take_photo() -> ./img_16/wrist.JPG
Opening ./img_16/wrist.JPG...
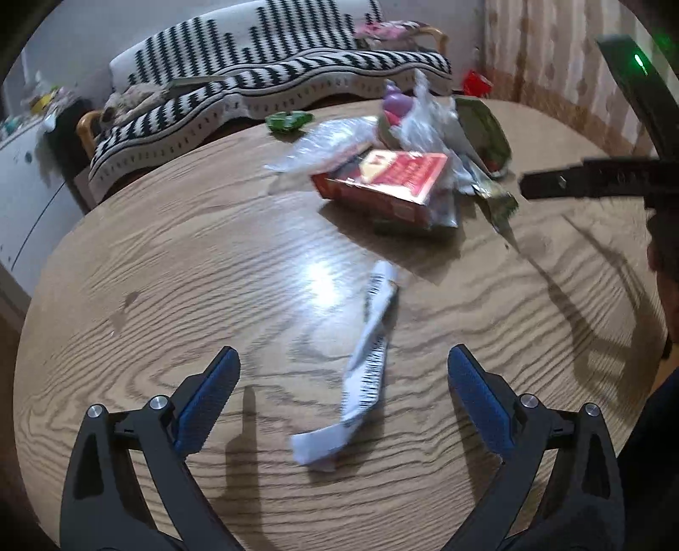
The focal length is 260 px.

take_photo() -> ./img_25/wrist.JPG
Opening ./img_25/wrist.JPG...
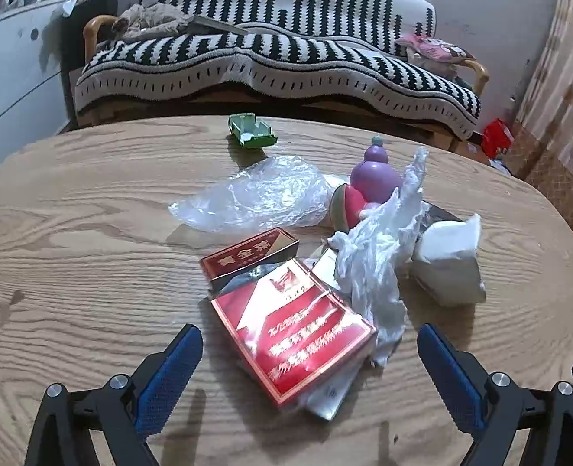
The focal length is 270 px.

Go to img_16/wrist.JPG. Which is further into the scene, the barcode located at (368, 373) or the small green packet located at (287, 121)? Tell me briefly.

The small green packet, I'd say.

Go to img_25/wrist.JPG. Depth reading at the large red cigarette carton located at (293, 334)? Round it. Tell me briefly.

11 centimetres, roughly.

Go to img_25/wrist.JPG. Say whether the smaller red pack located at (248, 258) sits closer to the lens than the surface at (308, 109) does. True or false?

True

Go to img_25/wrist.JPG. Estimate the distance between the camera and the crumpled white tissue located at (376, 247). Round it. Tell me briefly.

Looks like 14 centimetres.

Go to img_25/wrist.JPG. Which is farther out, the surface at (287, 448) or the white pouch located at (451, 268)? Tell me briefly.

The white pouch located at (451, 268), it's more distant.

